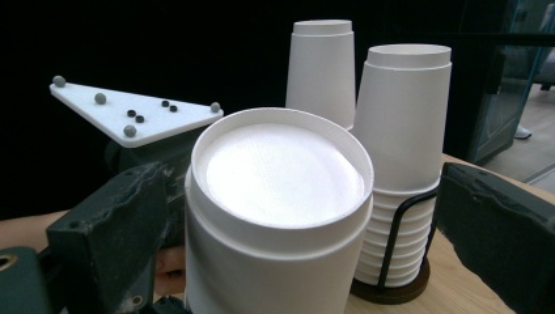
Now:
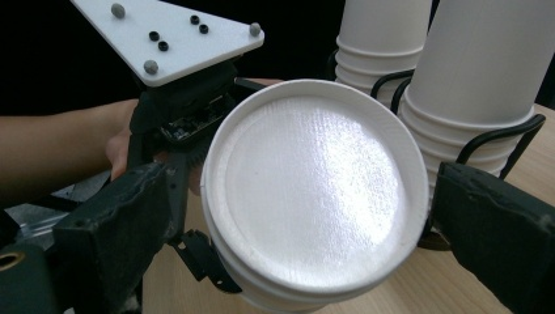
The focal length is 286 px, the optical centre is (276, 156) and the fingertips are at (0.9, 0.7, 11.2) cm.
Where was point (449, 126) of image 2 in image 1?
[382, 194]
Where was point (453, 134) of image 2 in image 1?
[386, 200]
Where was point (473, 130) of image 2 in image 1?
[400, 196]
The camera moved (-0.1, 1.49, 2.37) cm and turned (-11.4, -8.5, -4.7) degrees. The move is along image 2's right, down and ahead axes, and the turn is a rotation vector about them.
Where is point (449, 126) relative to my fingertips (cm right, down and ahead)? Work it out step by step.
Same point in image 1: (382, 194)
Lens distortion: small
Without the rotation = (382, 194) rotated by (11.4, 8.5, 4.7) degrees = (431, 148)
Parallax in y = 148 - 126 = 22 px
Pixels from centre = 148 - 156 = -8 px
Depth = (focal length × move down - pixels from centre × move ahead) / parallax = (286 × 1.49 - (-8) × 2.37) / 22 = (426.14 - (-18.96)) / 22 = 445.1 / 22 = 20.2 cm
Right of the camera = (x - centre x) × depth / focal length = (449 - 276) × 20.2 / 286 = 12.2 cm
Down from the camera = (y - centre y) × depth / focal length = (126 - 156) × 20.2 / 286 = -2.1 cm
From the fingertips = (right, down, depth) - fingertips = (12.2, -2.1, 20.2) - (0.9, 0.7, 11.2) = (11.3, -2.8, 9.0) cm
Between the fingers? no
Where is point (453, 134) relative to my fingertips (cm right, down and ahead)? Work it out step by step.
Same point in image 1: (386, 200)
Lens distortion: small
Without the rotation = (386, 200) rotated by (11.4, 8.5, 4.7) degrees = (434, 155)
Parallax in y = 155 - 134 = 21 px
Pixels from centre = 155 - 156 = -1 px
Depth = (focal length × move down - pixels from centre × move ahead) / parallax = (286 × 1.49 - (-1) × 2.37) / 21 = (426.14 - (-2.37)) / 21 = 428.51 / 21 = 20.4 cm
Right of the camera = (x - centre x) × depth / focal length = (453 - 276) × 20.4 / 286 = 12.6 cm
Down from the camera = (y - centre y) × depth / focal length = (134 - 156) × 20.4 / 286 = -1.6 cm
From the fingertips = (right, down, depth) - fingertips = (12.6, -1.6, 20.4) - (0.9, 0.7, 11.2) = (11.7, -2.3, 9.2) cm
Between the fingers? no
